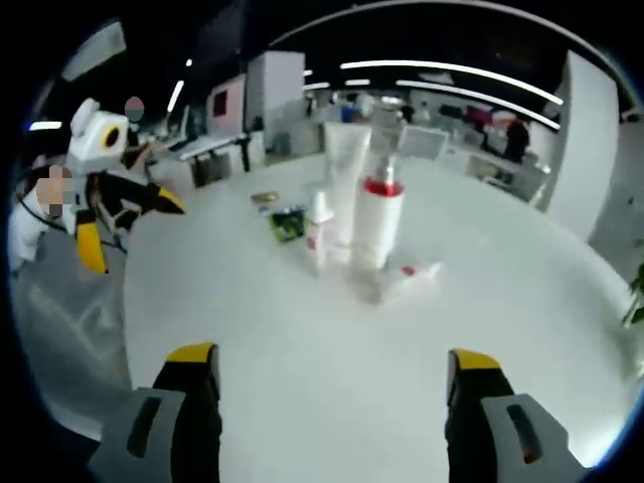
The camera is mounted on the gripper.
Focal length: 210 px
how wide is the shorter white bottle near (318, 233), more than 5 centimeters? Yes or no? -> no
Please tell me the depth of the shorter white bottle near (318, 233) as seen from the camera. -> 24.4 centimeters
